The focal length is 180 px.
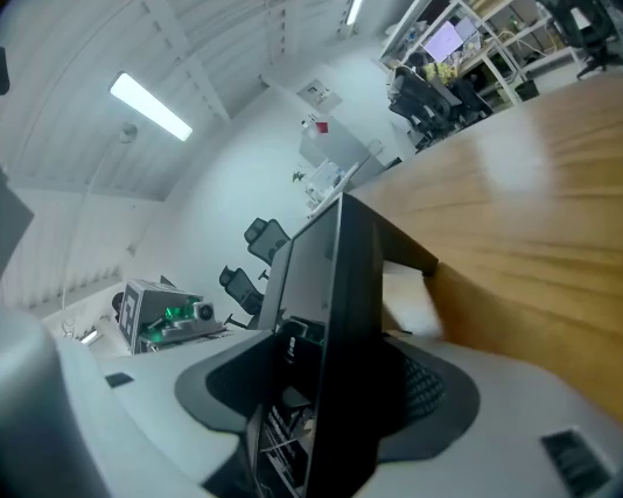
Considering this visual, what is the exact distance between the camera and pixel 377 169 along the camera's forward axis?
1.997 m

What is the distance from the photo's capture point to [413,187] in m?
0.260

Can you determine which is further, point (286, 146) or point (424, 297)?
point (286, 146)

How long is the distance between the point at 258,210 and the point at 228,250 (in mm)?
762

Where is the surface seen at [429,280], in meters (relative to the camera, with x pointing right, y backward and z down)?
(0.097, -0.125, 0.027)

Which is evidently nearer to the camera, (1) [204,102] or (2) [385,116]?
(1) [204,102]

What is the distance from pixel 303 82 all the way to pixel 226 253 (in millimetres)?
2918

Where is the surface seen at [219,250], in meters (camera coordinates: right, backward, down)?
(-1.403, -2.540, 0.022)

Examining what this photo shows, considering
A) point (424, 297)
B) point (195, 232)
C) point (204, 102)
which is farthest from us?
point (195, 232)

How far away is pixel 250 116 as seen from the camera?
2.248 m

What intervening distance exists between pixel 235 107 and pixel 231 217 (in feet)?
5.852

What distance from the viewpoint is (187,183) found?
233.6cm

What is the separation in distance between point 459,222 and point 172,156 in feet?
10.400

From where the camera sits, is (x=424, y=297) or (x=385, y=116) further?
(x=385, y=116)

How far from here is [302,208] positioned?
256.7 cm

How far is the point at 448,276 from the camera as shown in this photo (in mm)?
109

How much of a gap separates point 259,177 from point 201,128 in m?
1.223

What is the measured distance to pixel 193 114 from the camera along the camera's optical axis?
176.4cm

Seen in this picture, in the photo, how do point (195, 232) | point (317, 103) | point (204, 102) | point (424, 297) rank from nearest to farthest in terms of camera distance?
point (424, 297) < point (204, 102) < point (317, 103) < point (195, 232)

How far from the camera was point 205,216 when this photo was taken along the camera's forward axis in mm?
2441

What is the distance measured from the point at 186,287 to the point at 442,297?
131.60 inches

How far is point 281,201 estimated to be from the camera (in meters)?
2.514

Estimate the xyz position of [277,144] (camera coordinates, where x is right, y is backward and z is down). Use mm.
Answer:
(-527, -2353, -1554)
